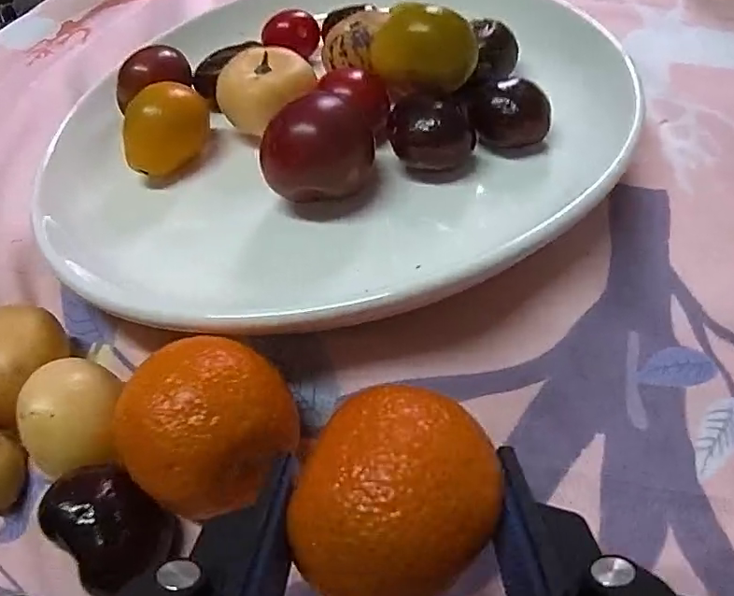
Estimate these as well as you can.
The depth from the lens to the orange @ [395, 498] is 9 cm.
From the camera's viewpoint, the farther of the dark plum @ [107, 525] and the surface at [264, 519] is the dark plum @ [107, 525].
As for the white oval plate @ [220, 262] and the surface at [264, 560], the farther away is the white oval plate @ [220, 262].
